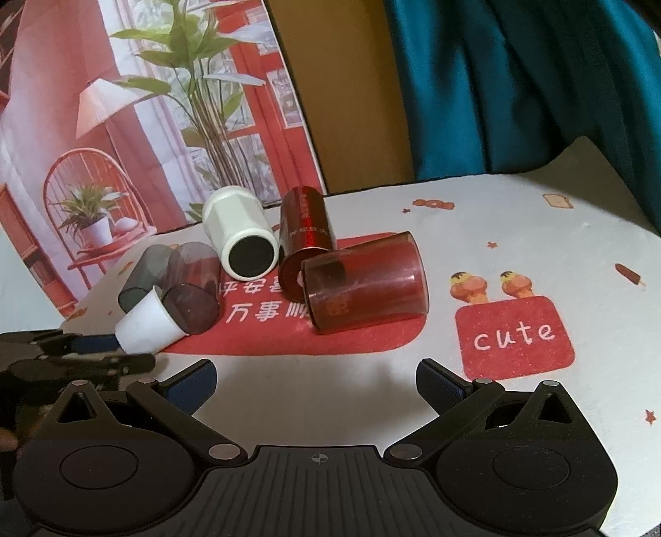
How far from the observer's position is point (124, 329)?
27.7 cm

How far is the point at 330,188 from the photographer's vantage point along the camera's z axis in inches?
27.78

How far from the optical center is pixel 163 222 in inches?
30.67

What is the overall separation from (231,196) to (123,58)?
1.845 feet

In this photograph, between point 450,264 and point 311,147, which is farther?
point 311,147

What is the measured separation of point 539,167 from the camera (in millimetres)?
377

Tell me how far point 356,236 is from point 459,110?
251 mm

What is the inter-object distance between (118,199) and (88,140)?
20.4 cm

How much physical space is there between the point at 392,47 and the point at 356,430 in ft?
1.612

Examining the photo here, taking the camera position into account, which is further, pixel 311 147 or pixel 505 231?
pixel 311 147

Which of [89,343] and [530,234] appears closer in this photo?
[89,343]

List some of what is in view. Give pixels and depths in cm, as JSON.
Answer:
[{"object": "tabletop", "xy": [517, 231], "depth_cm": 29.1}]

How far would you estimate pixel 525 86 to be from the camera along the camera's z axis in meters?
0.281

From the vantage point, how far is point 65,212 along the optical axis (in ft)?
2.348

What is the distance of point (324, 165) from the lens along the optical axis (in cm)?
67.1

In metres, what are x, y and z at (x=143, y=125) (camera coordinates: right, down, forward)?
(-0.432, -0.402, 0.593)

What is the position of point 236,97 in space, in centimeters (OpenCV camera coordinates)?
(-18.5, -42.5, 57.7)

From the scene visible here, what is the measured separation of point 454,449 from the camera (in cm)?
5.4
